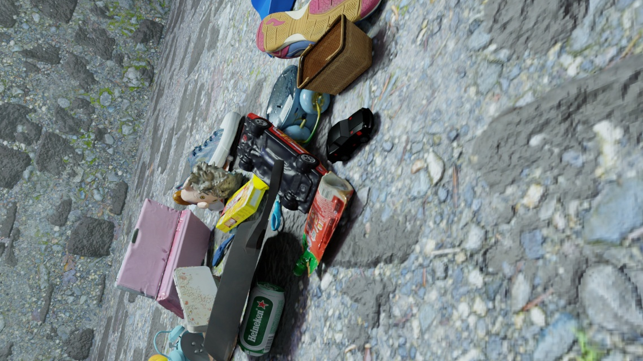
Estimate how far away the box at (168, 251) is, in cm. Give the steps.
Endpoints: (189, 210), (156, 301)
Physical span ≈ 20.5 cm
Span in pixels = √((189 − 156)² + (301 − 210)²) = 97 px
Focal length ≈ 520 px
Depth = focal length × physical span / span in pixels = 520 × 20.5 / 97 = 109.9 cm
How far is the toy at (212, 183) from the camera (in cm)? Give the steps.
Endpoints: (173, 198), (243, 176)
Physical span ≈ 15.3 cm
Span in pixels = √((243 − 173)² + (198 − 176)²) = 73 px
Depth = focal length × physical span / span in pixels = 520 × 15.3 / 73 = 109.0 cm
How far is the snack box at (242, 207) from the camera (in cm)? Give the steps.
Endpoints: (263, 181), (219, 230)
Physical span ≈ 12.4 cm
Span in pixels = √((263 − 219)² + (230 − 181)²) = 66 px
Depth = focal length × physical span / span in pixels = 520 × 12.4 / 66 = 97.7 cm
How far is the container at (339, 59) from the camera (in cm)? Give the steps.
Endpoints: (357, 26), (298, 88)
Physical span ≈ 12.1 cm
Span in pixels = √((357 − 298)² + (88 − 26)²) = 86 px
Depth = focal length × physical span / span in pixels = 520 × 12.1 / 86 = 73.2 cm
